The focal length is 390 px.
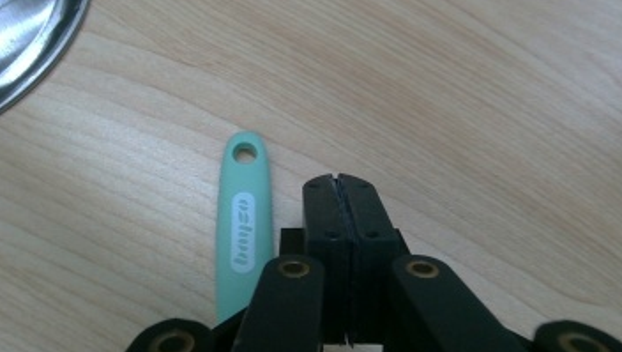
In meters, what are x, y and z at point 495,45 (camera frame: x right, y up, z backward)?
(0.076, 0.054, -0.159)

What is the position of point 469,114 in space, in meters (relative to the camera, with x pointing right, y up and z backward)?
(0.060, 0.024, -0.147)

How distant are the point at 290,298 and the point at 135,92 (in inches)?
4.20

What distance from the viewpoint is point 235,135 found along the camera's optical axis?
0.434ft

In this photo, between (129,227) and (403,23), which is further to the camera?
(403,23)

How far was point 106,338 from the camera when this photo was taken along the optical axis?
0.360ft

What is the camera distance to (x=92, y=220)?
120 millimetres

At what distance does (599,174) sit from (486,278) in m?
0.063

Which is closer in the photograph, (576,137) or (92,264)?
(92,264)

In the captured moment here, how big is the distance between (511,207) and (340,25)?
9.5cm

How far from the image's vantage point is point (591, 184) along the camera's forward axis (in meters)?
0.143

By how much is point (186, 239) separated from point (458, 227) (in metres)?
0.091

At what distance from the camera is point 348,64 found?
0.149m

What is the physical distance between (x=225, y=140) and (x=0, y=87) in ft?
0.259

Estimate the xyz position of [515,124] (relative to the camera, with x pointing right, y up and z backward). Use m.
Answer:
(0.078, 0.020, -0.148)

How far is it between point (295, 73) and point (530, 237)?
0.102 meters

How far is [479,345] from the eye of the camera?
5.2cm

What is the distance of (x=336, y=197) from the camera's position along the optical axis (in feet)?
0.312

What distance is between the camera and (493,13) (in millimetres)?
165

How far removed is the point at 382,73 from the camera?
0.490 feet

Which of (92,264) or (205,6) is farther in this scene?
(205,6)
